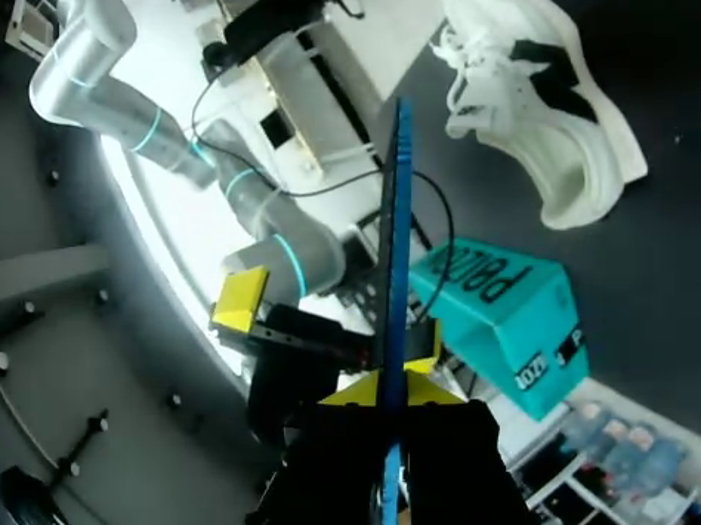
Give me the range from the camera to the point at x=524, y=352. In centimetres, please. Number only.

42

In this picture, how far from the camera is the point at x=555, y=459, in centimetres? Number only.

196

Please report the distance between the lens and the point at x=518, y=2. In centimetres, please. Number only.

17

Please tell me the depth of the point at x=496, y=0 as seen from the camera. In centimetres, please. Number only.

19

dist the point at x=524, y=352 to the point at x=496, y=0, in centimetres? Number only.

47

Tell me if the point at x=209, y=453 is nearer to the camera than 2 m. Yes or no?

no

